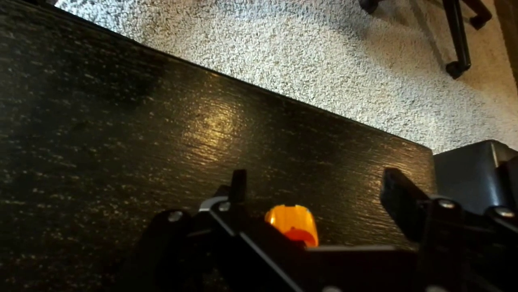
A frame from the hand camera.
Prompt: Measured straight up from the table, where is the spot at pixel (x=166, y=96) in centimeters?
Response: Its height is 0.0 centimetres.

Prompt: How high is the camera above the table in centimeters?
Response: The camera is at 16.3 centimetres.

